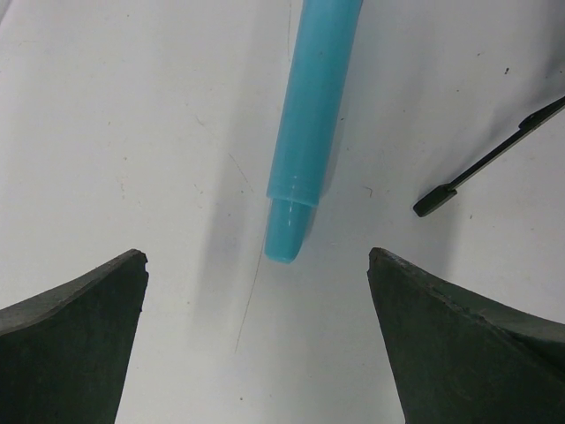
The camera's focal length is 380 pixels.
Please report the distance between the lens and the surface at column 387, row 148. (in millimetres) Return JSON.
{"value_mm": 230}
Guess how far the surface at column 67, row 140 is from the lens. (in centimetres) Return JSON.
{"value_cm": 32.3}
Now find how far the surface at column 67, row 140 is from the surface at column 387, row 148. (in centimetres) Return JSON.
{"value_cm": 27.1}
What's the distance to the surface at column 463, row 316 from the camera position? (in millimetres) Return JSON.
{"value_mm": 85}
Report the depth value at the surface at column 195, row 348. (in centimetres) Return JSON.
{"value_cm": 25.5}
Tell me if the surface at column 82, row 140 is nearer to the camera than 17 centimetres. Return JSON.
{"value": false}
